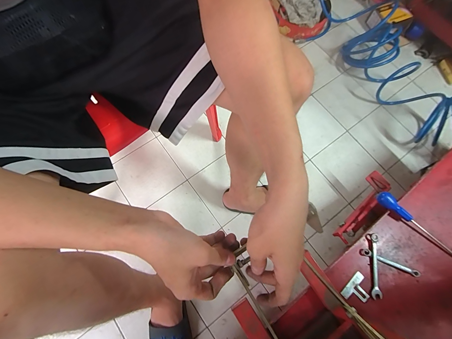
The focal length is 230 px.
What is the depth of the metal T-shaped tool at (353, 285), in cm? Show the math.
Edges: (364, 276), (346, 299)
Physical size across the view ≈ 6.8 cm
Size in pixels = √((364 − 346)² + (299 − 276)²) = 29 px
Depth = focal length × physical size / size in pixels = 230 × 6.8 / 29 = 53.9 cm
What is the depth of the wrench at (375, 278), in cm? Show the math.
Edges: (376, 234), (377, 299)
Physical size across the view ≈ 15.6 cm
Size in pixels = √((377 − 376)² + (299 − 234)²) = 65 px
Depth = focal length × physical size / size in pixels = 230 × 15.6 / 65 = 55.2 cm
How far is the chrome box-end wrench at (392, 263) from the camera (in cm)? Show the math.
Edges: (359, 250), (420, 274)
Physical size across the view ≈ 15.8 cm
Size in pixels = √((420 − 359)² + (274 − 250)²) = 66 px
Depth = focal length × physical size / size in pixels = 230 × 15.8 / 66 = 55.1 cm
